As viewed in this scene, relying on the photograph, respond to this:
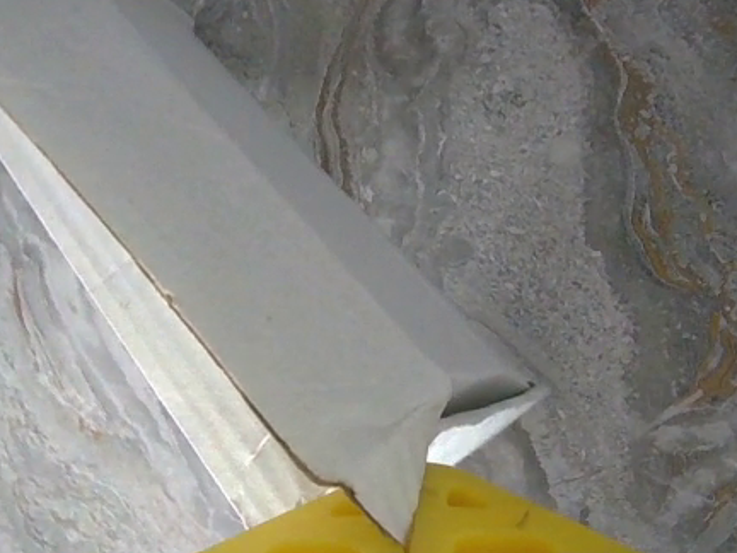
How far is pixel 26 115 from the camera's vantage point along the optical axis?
0.339 ft

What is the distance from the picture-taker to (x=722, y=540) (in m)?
0.22

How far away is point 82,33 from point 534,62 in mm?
179

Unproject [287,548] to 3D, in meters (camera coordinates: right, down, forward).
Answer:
(-0.009, 0.029, 0.073)

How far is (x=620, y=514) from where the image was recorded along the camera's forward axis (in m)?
0.23

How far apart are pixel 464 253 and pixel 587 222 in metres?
0.05

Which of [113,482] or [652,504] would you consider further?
[113,482]

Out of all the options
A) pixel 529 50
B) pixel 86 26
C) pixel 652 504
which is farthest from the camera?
pixel 529 50

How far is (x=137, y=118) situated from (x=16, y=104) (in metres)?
0.02

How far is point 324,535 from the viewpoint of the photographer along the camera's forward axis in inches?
2.92

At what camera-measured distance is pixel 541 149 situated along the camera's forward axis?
0.800 ft

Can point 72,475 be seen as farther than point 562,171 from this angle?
Yes

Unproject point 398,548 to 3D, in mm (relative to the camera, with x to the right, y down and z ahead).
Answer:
(3, 28, 71)

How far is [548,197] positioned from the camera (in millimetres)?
242

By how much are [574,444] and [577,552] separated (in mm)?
174

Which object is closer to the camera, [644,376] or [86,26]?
[86,26]

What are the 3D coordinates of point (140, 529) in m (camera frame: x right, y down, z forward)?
(-0.086, 0.096, 0.259)

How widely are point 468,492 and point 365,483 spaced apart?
0.01 meters

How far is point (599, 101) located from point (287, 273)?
183 millimetres

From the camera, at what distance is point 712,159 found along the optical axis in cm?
23.1

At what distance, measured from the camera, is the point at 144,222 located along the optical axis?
10.0 centimetres

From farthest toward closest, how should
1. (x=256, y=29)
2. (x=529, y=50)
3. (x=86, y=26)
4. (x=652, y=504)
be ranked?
(x=256, y=29) > (x=529, y=50) > (x=652, y=504) > (x=86, y=26)

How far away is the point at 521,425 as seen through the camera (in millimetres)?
236
